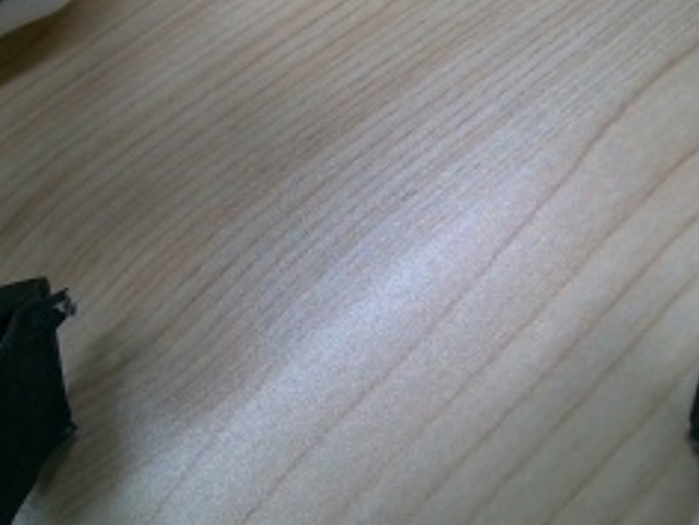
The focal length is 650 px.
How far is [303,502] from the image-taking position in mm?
88

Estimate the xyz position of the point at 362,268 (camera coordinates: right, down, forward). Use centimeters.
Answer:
(0.2, 0.1, 10.5)

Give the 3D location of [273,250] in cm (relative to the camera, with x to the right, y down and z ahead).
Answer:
(-1.3, -0.2, 10.6)

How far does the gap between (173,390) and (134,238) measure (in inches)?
1.08

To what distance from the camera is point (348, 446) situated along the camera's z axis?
0.092m

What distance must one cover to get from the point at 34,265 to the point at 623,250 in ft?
0.320

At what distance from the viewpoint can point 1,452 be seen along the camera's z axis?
0.067 meters

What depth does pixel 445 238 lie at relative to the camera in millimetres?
109

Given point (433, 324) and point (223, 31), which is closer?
point (433, 324)

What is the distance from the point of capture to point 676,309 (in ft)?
0.343

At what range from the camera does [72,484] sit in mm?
88

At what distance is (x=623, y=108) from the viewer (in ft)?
0.403

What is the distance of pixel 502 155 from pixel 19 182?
8.5 cm

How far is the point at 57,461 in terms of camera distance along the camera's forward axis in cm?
8.9

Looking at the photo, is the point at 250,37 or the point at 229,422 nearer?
the point at 229,422

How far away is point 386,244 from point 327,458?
36 millimetres

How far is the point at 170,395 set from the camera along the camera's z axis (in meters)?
0.094

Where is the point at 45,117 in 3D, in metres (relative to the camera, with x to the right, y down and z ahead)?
(-0.056, -0.027, 0.117)

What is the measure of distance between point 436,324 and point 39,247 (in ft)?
0.218

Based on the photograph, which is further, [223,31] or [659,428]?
[223,31]

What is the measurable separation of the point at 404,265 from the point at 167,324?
0.129 ft
